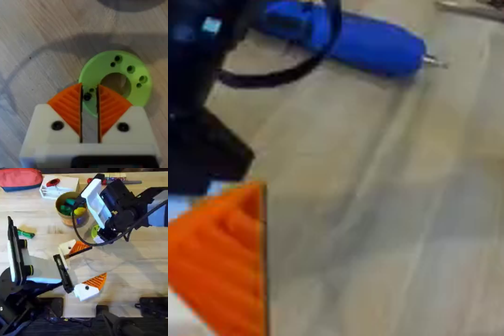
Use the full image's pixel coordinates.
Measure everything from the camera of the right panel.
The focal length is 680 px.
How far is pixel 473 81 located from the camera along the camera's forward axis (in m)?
0.667

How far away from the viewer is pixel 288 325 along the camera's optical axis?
0.369 meters

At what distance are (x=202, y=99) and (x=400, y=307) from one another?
0.628 feet

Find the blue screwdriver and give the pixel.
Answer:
(351, 36)

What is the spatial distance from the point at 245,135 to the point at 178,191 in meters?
0.259

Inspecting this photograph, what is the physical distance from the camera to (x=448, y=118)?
59.8 centimetres

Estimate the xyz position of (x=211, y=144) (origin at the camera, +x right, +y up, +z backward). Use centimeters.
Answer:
(-4.9, 0.9, -26.5)

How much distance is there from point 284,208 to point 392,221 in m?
0.074

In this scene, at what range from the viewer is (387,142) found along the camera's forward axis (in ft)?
1.795

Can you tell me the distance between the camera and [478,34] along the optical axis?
767 millimetres

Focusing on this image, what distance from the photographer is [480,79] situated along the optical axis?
67.3 centimetres

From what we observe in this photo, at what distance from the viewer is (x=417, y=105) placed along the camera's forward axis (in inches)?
23.89

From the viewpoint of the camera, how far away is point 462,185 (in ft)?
1.698

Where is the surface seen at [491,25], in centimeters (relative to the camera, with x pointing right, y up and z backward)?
(17.4, 16.2, -79.6)

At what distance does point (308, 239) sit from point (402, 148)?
14.4 cm
